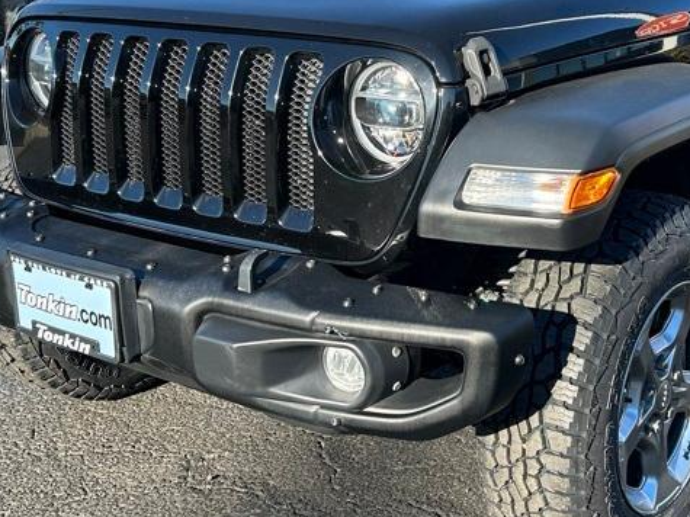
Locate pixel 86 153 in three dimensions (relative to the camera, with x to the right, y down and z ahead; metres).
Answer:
(-0.63, -0.26, 2.81)

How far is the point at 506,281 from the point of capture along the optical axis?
2490 millimetres

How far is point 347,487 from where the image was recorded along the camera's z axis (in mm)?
3224

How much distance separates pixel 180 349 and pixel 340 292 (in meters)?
0.37

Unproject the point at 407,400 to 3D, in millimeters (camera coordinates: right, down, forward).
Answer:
(128, 285, 2298)

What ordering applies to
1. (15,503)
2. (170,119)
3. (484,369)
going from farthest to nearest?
1. (15,503)
2. (170,119)
3. (484,369)

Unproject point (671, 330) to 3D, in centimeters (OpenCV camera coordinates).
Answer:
(80, 18, 271)

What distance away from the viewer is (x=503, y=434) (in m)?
2.49

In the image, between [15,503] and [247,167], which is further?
[15,503]

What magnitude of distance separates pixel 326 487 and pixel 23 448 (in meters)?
0.94

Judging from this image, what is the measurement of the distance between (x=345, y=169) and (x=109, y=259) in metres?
0.60

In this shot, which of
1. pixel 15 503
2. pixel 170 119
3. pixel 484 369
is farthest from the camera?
pixel 15 503

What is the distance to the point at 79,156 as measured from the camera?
9.21 feet

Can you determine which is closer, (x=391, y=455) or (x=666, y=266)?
(x=666, y=266)

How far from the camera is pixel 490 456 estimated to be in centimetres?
255

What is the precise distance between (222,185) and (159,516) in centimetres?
106

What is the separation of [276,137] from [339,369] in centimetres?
51

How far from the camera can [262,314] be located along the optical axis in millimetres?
2293

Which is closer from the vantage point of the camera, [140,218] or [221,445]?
[140,218]

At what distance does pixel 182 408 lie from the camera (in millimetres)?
3726

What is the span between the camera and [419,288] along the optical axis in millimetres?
2405

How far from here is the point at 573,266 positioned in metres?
2.42

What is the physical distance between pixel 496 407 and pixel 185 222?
2.82ft
